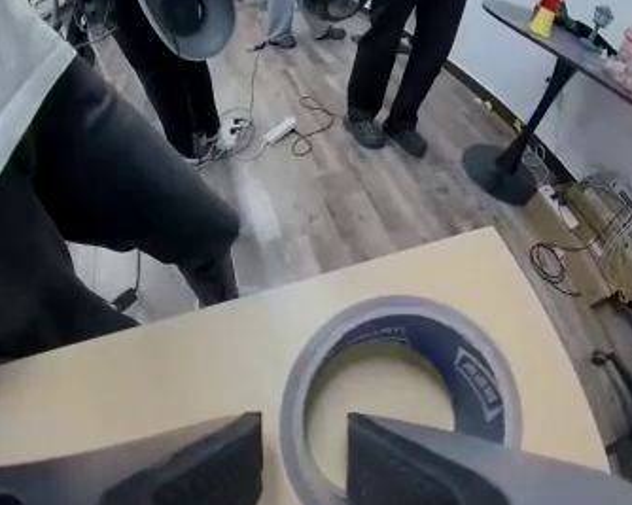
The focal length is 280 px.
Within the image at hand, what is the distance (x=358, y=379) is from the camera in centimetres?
13.4

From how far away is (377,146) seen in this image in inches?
53.67

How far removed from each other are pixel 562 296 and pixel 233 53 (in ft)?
8.601

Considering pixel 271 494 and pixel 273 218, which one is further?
pixel 273 218

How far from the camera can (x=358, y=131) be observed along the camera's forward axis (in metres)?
1.361

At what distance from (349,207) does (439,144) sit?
27.66 inches

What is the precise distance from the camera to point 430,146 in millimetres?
1421

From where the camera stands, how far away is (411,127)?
1363 millimetres

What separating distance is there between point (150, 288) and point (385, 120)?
142.4 centimetres

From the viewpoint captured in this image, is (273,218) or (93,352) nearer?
(93,352)

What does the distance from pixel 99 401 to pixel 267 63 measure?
226.9 centimetres

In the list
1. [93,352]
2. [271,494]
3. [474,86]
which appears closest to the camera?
[271,494]

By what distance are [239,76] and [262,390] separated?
211.1cm

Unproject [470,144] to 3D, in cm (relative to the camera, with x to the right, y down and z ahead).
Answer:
(86.3, -61.1, 145.7)

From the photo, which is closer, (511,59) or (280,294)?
(280,294)

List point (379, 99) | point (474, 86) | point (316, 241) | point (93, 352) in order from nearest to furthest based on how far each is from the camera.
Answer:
point (93, 352), point (316, 241), point (379, 99), point (474, 86)

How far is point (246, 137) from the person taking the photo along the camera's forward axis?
1.402m

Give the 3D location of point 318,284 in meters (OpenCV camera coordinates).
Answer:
(0.002, 0.020, 0.173)

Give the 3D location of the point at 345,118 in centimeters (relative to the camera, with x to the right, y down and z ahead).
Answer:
(15.9, -71.8, 145.1)

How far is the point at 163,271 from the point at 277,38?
2.098 metres

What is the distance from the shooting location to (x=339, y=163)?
4.318 feet

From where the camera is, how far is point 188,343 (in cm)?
15.4

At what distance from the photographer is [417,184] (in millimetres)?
1275
